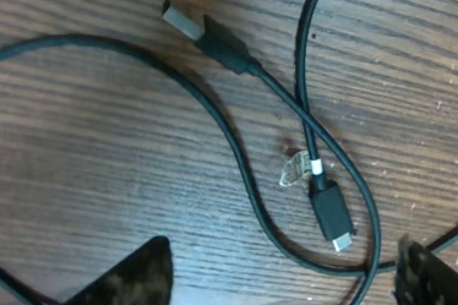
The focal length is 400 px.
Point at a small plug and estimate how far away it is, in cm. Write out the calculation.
Location: (212, 37)
Edges: (163, 5), (254, 66)
Size in pixels = √((254 − 163)² + (66 − 5)²) = 110 px
Actual size ≈ 3.5 cm
Depth = focal length × actual size / size in pixels = 400 × 3.5 / 110 = 12.7 cm
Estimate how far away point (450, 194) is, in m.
0.169
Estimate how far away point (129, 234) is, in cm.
15.5
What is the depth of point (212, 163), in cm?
15.0
